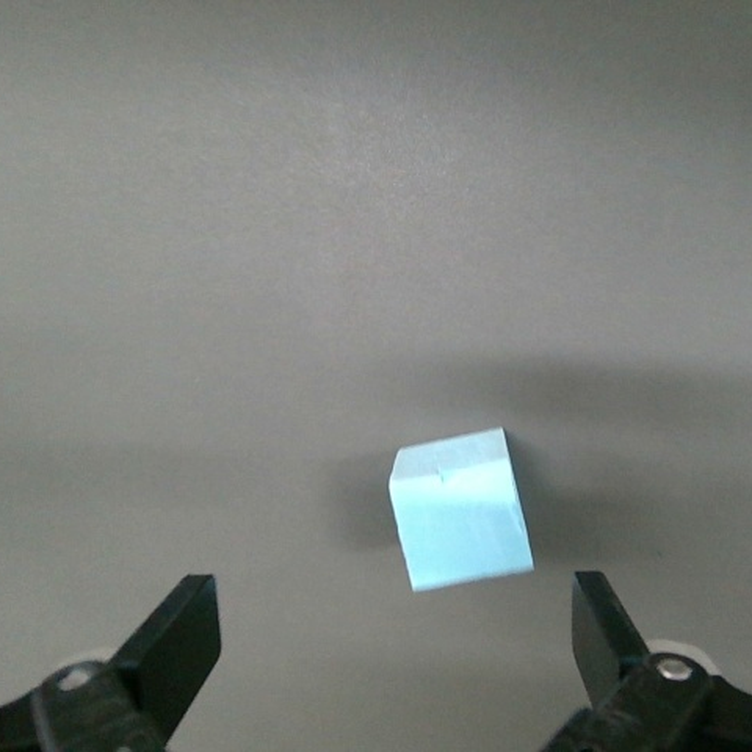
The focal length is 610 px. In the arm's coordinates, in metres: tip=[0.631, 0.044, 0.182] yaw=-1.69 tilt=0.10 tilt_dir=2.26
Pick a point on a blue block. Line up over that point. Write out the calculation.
Blue block: at (453, 492)
Going straight down, the gripper lands at: (434, 466)
Gap right in the image ≈ 0.010 m
Gap up in the image ≈ -0.010 m
Image right, in the arm's axes = (cos(yaw), sin(yaw)) = (cos(-1.69), sin(-1.69)) = (-0.119, -0.993)
Image up, in the arm's axes = (-sin(yaw), cos(yaw)) = (0.993, -0.119)
Move = gap right × image right + gap up × image up = 0.010 × (-0.119, -0.993) + (-0.010) × (0.993, -0.119) = (-0.011, -0.009) m
New position = tip + move = (0.631, 0.044) + (-0.011, -0.009) = (0.620, 0.035) m
Length of the move = √((-0.011)² + (-0.009)²) = 0.014 m
Lined up before moving (within 0.02 m)? 0.014 < 0.02, so yes
